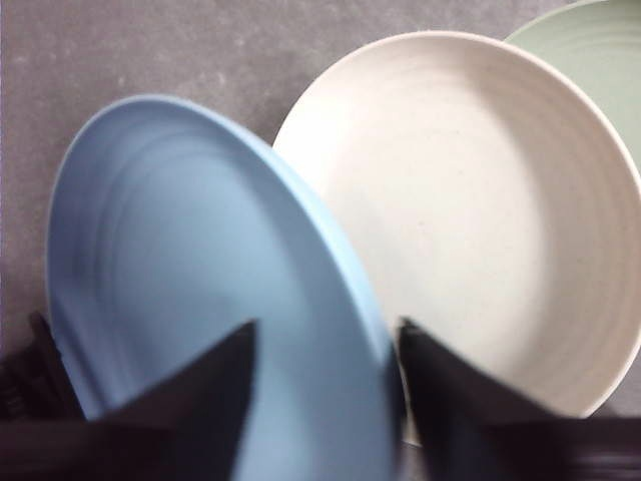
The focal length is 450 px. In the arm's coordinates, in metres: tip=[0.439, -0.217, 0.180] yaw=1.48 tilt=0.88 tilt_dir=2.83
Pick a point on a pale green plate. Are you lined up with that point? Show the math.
Pale green plate: at (591, 39)
Where the gripper would land, going straight down: (316, 346)
Error right in the picture ≈ 0.185 m
Error up in the picture ≈ 0.216 m
Picture right, in the arm's axes = (cos(yaw), sin(yaw)) = (cos(1.48), sin(1.48)) = (0.091, 0.996)
Picture up, in the arm's axes = (-sin(yaw), cos(yaw)) = (-0.996, 0.091)
Move = error right * picture right + error up * picture up = 0.185 * (0.091, 0.996) + 0.216 * (-0.996, 0.091) = (-0.198, 0.204) m
Goal = tip + move = (0.439, -0.217) + (-0.198, 0.204) = (0.241, -0.013) m
Distance to move = sqrt((-0.198)^2 + 0.204^2) = 0.284 m
Lined up (within 0.02 m)? 0.284 >= 0.02, so no
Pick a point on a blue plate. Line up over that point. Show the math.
Blue plate: at (185, 232)
Where the gripper would land, going straight down: (316, 346)
Error right in the picture ≈ -0.047 m
Error up in the picture ≈ 0.049 m
Picture right, in the arm's axes = (cos(yaw), sin(yaw)) = (cos(1.48), sin(1.48)) = (0.091, 0.996)
Picture up, in the arm's axes = (-sin(yaw), cos(yaw)) = (-0.996, 0.091)
Move = error right * picture right + error up * picture up = -0.047 * (0.091, 0.996) + 0.049 * (-0.996, 0.091) = (-0.053, -0.042) m
Goal = tip + move = (0.439, -0.217) + (-0.053, -0.042) = (0.386, -0.259) m
Distance to move = sqrt((-0.053)^2 + (-0.042)^2) = 0.068 m
Lined up to begin with (within 0.02 m)? 0.068 >= 0.02, so no
